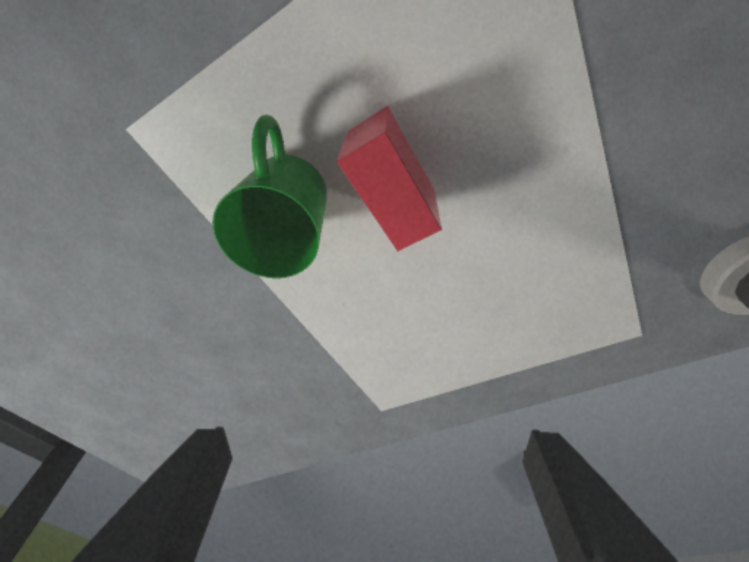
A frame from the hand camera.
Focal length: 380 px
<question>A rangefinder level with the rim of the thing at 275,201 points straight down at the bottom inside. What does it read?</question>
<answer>7.8 cm.</answer>
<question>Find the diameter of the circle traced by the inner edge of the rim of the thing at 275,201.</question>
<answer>7.9 cm.</answer>
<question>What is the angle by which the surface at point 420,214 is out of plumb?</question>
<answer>89 deg.</answer>
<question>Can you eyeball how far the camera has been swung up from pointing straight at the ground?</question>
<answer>37 deg.</answer>
